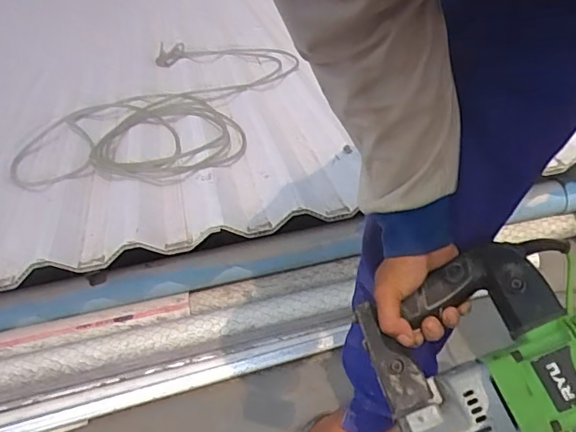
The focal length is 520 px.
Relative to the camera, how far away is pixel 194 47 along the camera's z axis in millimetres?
1925

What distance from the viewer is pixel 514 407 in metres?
0.468

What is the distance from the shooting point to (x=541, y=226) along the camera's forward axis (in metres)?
1.305

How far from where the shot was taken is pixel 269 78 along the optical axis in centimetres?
164.1

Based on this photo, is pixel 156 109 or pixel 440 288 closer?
pixel 440 288

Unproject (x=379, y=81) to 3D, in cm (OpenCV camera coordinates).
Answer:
(8.1, -11.8, 45.7)

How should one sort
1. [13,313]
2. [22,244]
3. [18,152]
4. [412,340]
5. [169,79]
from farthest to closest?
[169,79]
[18,152]
[13,313]
[22,244]
[412,340]

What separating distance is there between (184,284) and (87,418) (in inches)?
13.39

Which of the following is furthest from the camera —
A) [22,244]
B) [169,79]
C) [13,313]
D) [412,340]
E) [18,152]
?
[169,79]

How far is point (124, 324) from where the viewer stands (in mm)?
1180

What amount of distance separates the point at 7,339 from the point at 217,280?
0.481m

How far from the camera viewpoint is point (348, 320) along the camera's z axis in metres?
1.133

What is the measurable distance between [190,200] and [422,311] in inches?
26.39

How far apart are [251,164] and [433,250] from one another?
0.722m

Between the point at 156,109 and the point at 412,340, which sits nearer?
the point at 412,340

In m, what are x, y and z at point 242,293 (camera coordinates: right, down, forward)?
(-0.106, 0.179, 1.221)

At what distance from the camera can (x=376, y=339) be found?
52.9 centimetres

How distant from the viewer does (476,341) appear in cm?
102.2

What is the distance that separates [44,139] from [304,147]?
2.462 feet

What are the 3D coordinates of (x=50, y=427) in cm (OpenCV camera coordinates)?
(-44.9, 39.9, 100.4)

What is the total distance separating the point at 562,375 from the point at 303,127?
3.156 feet

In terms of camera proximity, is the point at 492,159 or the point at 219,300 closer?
the point at 492,159

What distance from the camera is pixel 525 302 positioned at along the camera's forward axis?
1.675 ft
